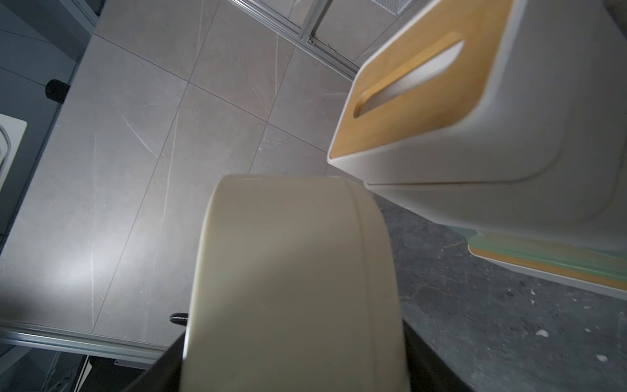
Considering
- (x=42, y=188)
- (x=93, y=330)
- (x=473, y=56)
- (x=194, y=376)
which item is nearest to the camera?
(x=194, y=376)

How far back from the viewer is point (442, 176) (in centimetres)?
16.3

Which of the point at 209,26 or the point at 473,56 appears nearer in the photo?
the point at 473,56

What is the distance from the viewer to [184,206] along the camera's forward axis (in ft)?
2.16

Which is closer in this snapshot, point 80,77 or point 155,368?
point 155,368

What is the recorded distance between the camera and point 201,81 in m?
0.66

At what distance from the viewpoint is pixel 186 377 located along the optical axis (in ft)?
0.20

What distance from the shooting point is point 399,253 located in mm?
587

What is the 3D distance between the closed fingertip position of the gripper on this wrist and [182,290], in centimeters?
71.2

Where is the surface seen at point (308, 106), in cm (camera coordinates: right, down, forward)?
(2.3, -29.2, 76.0)

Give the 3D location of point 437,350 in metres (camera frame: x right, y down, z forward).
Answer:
(0.264, 0.278, 0.425)

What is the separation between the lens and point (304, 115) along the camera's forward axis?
2.483 ft

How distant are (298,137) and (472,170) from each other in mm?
651

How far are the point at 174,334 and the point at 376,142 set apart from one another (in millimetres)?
793

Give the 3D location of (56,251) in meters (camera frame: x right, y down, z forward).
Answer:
(-0.640, 0.133, 0.573)

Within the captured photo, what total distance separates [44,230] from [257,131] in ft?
1.99

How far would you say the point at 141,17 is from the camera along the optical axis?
1.991ft

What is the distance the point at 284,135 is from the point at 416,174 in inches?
23.86

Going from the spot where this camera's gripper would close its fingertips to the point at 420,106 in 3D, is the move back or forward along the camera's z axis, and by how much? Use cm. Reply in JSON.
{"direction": "forward", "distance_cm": 4.7}

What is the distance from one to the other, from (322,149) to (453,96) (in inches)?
26.46

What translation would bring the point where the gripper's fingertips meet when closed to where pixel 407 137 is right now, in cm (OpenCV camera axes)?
(6.8, -8.7, 4.8)

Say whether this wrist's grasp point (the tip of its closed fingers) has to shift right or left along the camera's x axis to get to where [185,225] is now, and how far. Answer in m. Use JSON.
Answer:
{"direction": "left", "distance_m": 0.351}

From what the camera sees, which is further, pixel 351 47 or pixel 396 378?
pixel 351 47

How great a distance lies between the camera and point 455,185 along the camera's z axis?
162mm

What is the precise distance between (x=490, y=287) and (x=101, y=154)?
3.061 ft

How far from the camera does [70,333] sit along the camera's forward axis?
59.6 cm

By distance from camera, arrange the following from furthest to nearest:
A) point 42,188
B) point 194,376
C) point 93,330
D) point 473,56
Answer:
point 93,330 → point 42,188 → point 473,56 → point 194,376
